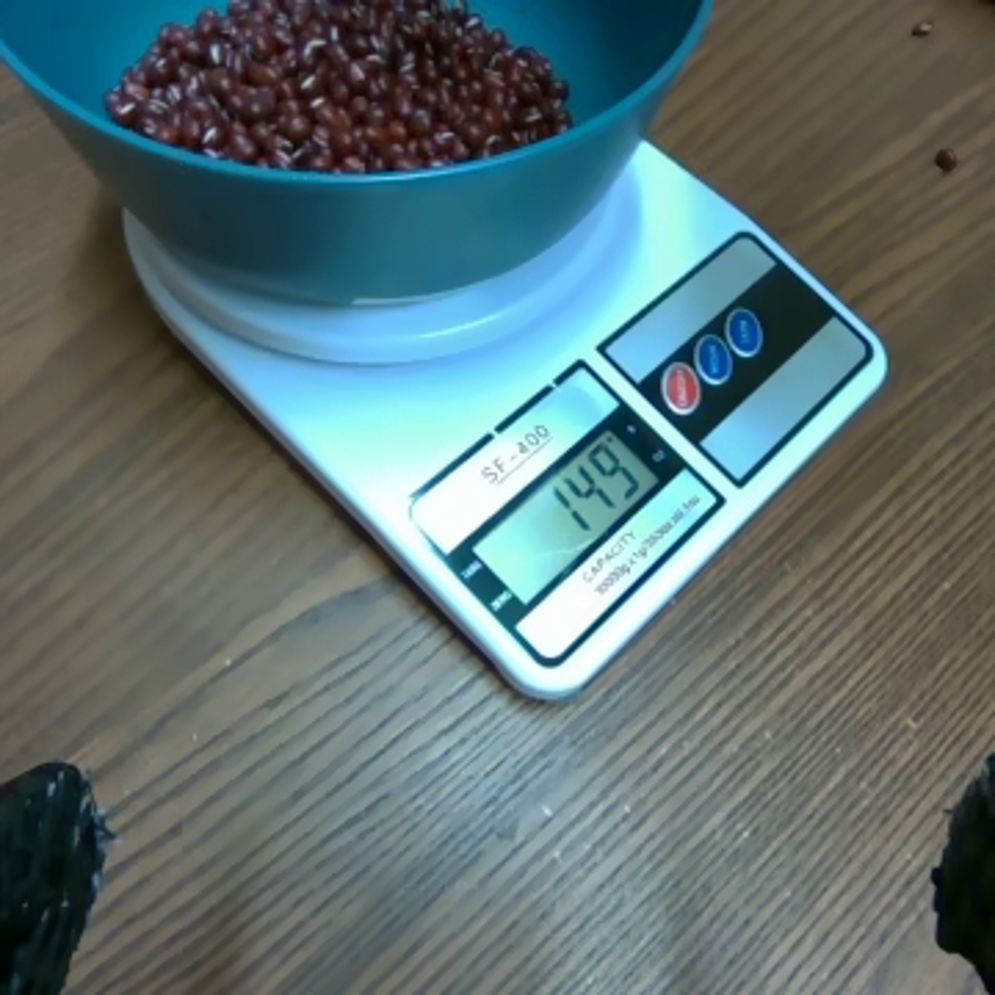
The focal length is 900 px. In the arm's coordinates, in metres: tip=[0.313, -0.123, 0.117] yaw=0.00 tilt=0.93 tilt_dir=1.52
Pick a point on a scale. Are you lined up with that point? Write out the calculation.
Scale: pixel (565, 526)
Spot straight below the gripper: (496, 894)
Offset right in the picture: about 0.014 m
Offset up in the picture: about 0.086 m
Picture right, in the arm's axes = (cos(yaw), sin(yaw)) = (cos(0.00), sin(0.00)) = (1.000, 0.000)
Picture up, in the arm's axes = (-sin(yaw), cos(yaw)) = (0.000, 1.000)
Move = offset right * picture right + offset up * picture up = 0.014 * (1.000, 0.000) + 0.086 * (0.000, 1.000) = (0.014, 0.086) m
Goal = tip + move = (0.313, -0.123) + (0.014, 0.086) = (0.327, -0.037) m
Length of the move = sqrt(0.014^2 + 0.086^2) = 0.087 m
Lined up (within 0.02 m)? 0.087 >= 0.02, so no
